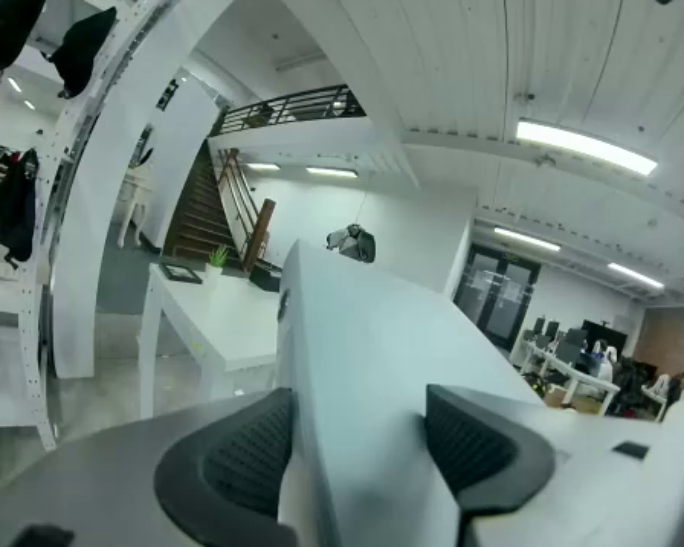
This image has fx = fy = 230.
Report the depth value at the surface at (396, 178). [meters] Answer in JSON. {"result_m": 4.107}
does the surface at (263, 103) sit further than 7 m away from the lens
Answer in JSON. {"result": false}
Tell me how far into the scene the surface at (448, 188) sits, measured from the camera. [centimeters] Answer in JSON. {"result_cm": 364.6}
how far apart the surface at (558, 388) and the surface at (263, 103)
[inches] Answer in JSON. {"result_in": 306.7}
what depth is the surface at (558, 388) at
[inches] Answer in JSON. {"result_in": 76.5}
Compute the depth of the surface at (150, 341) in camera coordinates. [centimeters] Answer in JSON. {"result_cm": 68.0}
